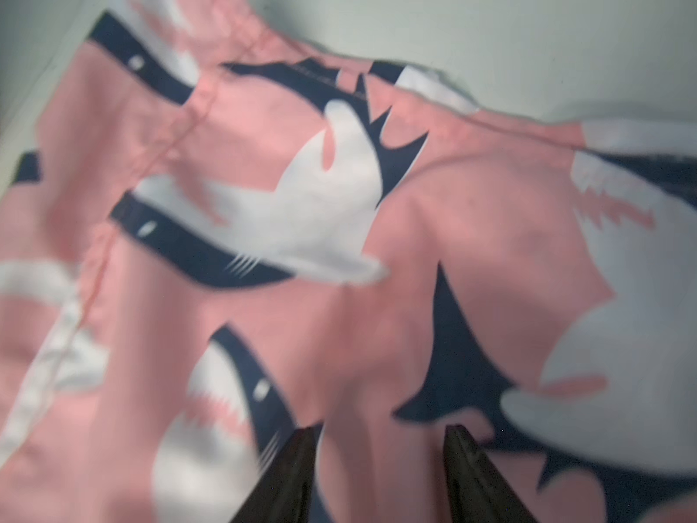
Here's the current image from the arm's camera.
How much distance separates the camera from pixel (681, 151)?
10.7 cm
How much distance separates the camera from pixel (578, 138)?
11.7 cm
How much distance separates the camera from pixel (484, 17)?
13.9 cm
